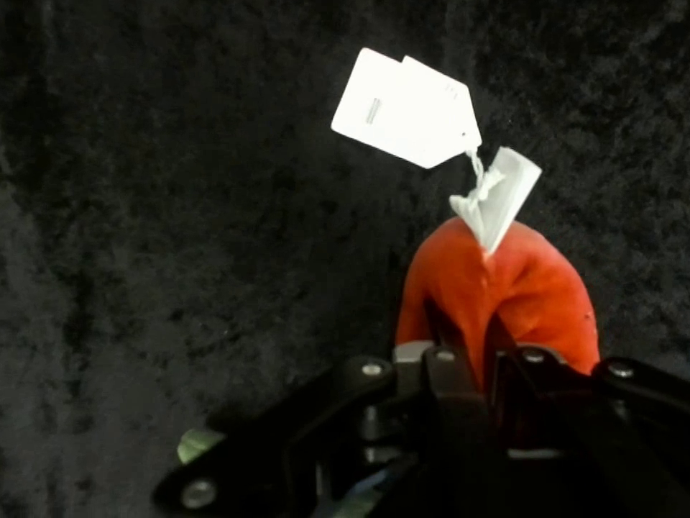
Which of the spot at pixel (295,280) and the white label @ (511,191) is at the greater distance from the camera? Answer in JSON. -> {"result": "spot at pixel (295,280)"}
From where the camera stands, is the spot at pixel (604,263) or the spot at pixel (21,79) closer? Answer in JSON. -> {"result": "spot at pixel (21,79)"}
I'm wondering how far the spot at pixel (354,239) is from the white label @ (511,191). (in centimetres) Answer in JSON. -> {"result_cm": 7.3}
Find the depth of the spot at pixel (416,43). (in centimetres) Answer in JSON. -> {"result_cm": 20.2}
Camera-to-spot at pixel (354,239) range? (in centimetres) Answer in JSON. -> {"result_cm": 20.8}
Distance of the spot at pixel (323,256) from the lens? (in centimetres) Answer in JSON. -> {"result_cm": 20.8}
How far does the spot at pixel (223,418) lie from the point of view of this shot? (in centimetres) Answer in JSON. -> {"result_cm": 21.0}
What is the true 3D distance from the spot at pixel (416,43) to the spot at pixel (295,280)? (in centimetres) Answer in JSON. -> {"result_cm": 10.2}
